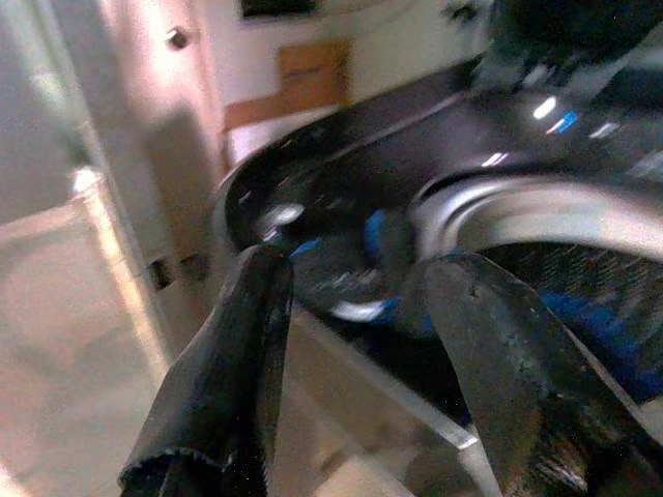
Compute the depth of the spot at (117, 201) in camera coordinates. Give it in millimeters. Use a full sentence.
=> From the viewpoint of this photo, the spot at (117, 201) is 316 millimeters away.
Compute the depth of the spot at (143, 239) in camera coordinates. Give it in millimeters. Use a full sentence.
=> From the viewpoint of this photo, the spot at (143, 239) is 340 millimeters away.
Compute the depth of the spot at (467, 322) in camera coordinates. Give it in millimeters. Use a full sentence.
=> From the viewpoint of this photo, the spot at (467, 322) is 80 millimeters away.
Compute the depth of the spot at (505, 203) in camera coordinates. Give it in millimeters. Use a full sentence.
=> From the viewpoint of this photo, the spot at (505, 203) is 501 millimeters away.
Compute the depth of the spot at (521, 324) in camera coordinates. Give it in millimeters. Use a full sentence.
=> From the viewpoint of this photo, the spot at (521, 324) is 67 millimeters away.
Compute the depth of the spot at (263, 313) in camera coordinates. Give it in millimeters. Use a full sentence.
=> From the viewpoint of this photo, the spot at (263, 313) is 72 millimeters away.
